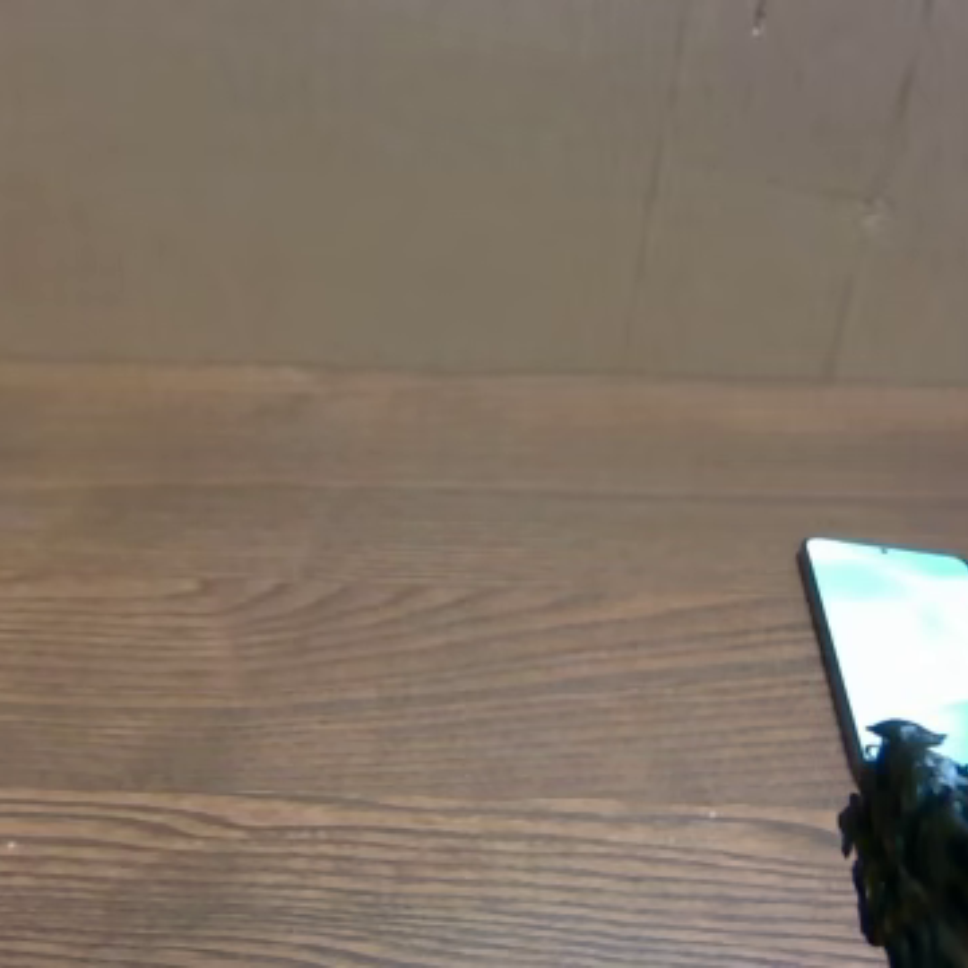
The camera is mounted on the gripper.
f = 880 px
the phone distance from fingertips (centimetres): 33.7
